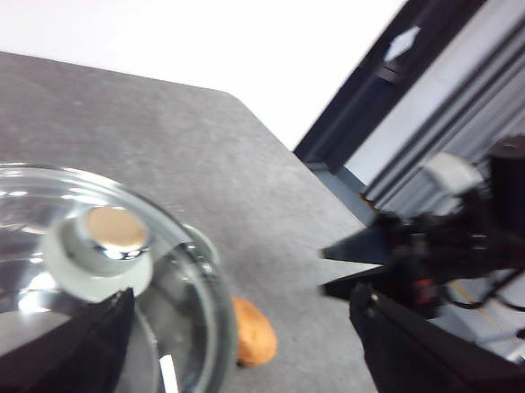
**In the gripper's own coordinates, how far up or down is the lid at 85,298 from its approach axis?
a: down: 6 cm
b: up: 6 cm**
a

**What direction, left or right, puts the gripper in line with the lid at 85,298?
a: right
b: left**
b

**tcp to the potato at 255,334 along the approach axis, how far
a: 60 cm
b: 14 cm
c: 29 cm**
c

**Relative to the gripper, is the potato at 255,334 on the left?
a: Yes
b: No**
b

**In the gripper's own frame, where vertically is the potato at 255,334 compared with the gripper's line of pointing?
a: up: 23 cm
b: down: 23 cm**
b

